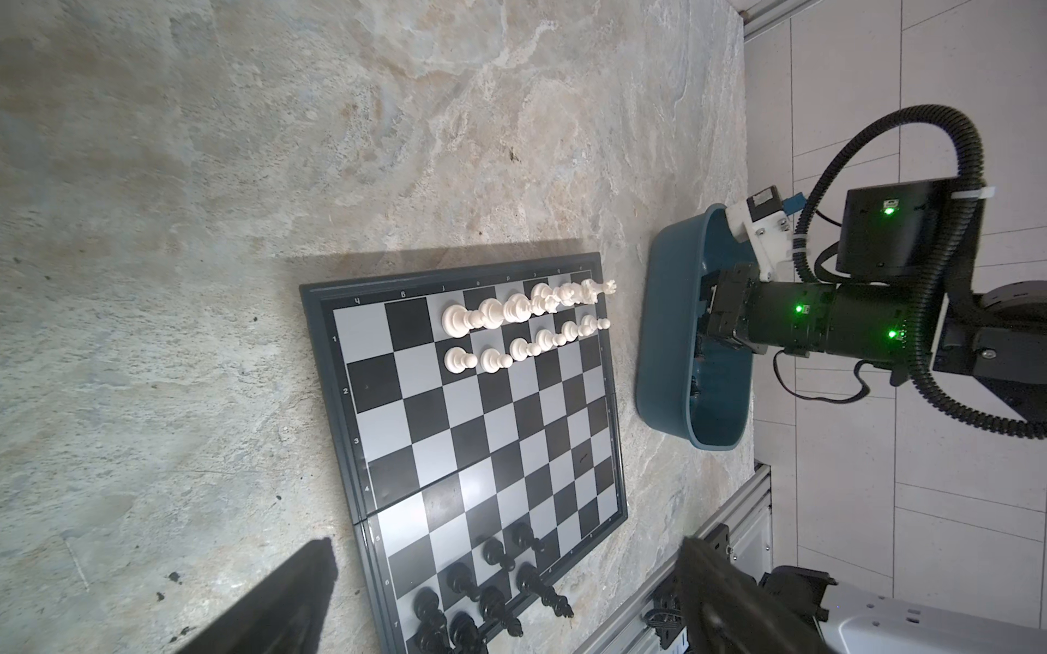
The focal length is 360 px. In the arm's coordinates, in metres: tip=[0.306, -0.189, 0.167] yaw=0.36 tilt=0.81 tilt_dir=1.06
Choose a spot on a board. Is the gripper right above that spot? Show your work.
Board: pixel (474, 453)
Spot straight below the gripper: (343, 452)
Offset right in the picture ≈ 0.086 m
Offset up in the picture ≈ -0.014 m
Picture right, in the arm's axes = (cos(yaw), sin(yaw)) = (cos(0.36), sin(0.36)) = (0.936, 0.352)
Picture up, in the arm's axes = (-sin(yaw), cos(yaw)) = (-0.352, 0.936)
Move = offset right · picture right + offset up · picture up = 0.086 · (0.936, 0.352) + (-0.014) · (-0.352, 0.936) = (0.085, 0.017) m
Target = tip + move = (0.306, -0.189) + (0.085, 0.017) = (0.391, -0.172) m
Length of the move = √(0.085² + 0.017²) = 0.087 m
Lined up (within 0.02 m)? 0.087 ≥ 0.02, so no
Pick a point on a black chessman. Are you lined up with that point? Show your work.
Black chessman: pixel (529, 582)
Spot straight below the gripper: (343, 452)
Offset right in the picture ≈ 0.132 m
Offset up in the picture ≈ -0.112 m
Picture right, in the arm's axes = (cos(yaw), sin(yaw)) = (cos(0.36), sin(0.36)) = (0.936, 0.352)
Picture up, in the arm's axes = (-sin(yaw), cos(yaw)) = (-0.352, 0.936)
Move = offset right · picture right + offset up · picture up = 0.132 · (0.936, 0.352) + (-0.112) · (-0.352, 0.936) = (0.163, -0.058) m
Target = tip + move = (0.306, -0.189) + (0.163, -0.058) = (0.469, -0.247) m
Length of the move = √(0.163² + (-0.058)²) = 0.173 m
Lined up (within 0.02 m)? 0.173 ≥ 0.02, so no
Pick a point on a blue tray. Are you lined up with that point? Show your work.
Blue tray: pixel (696, 246)
Spot straight below the gripper: (343, 452)
Offset right in the picture ≈ 0.323 m
Offset up in the picture ≈ 0.151 m
Picture right, in the arm's axes = (cos(yaw), sin(yaw)) = (cos(0.36), sin(0.36)) = (0.936, 0.352)
Picture up, in the arm's axes = (-sin(yaw), cos(yaw)) = (-0.352, 0.936)
Move = offset right · picture right + offset up · picture up = 0.323 · (0.936, 0.352) + 0.151 · (-0.352, 0.936) = (0.249, 0.255) m
Target = tip + move = (0.306, -0.189) + (0.249, 0.255) = (0.555, 0.066) m
Length of the move = √(0.249² + 0.255²) = 0.356 m
Lined up (within 0.02 m)? 0.356 ≥ 0.02, so no
